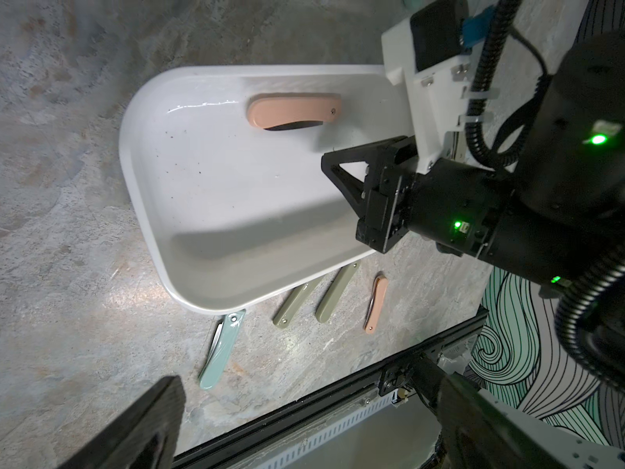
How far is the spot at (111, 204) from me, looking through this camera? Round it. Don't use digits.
twenty centimetres
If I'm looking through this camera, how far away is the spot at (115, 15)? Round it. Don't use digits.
seventeen centimetres
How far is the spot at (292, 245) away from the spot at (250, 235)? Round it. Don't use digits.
five centimetres
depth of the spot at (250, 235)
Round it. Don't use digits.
twenty-seven centimetres
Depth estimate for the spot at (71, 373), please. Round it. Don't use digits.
twenty-two centimetres
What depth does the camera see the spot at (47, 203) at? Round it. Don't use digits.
eighteen centimetres
